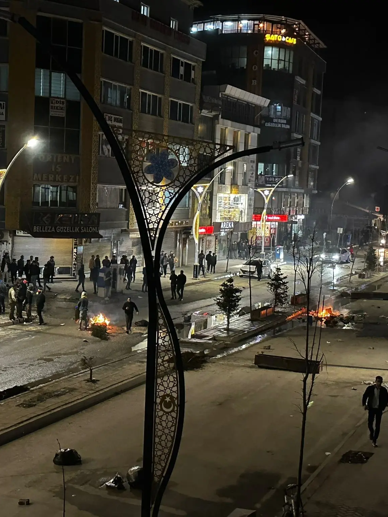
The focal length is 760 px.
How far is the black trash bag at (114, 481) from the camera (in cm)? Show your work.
Opposite edges: (101, 485), (125, 489)
True span ≈ 40.8 cm
Apparent span = √((125 - 101)² + (489 - 485)²) = 24 px
Depth = focal length · true span / apparent span = 760 · 40.8 / 24 = 1292.0 cm
